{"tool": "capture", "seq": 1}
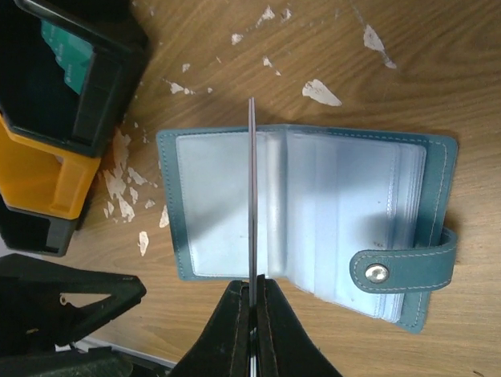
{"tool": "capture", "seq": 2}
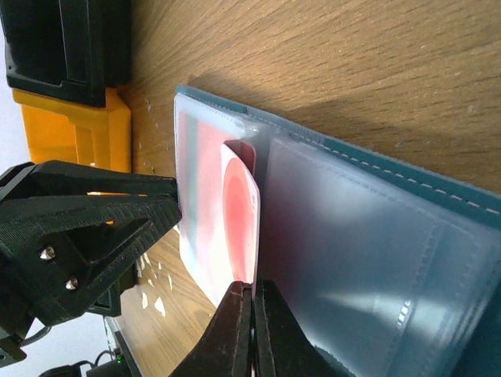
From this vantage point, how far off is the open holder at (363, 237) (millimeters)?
75
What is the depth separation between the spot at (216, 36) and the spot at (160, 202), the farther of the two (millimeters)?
26
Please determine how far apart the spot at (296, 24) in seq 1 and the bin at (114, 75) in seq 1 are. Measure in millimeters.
129
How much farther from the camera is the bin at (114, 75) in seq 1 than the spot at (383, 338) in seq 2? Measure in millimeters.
139
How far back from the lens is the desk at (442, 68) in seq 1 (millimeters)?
126
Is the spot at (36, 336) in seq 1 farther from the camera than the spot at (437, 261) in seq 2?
Yes.
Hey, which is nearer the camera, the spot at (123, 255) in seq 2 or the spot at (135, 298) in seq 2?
spot at (123, 255) in seq 2
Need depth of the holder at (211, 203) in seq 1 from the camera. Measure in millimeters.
192
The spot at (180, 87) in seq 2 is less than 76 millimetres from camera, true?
No.
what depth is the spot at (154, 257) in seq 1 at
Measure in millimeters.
329
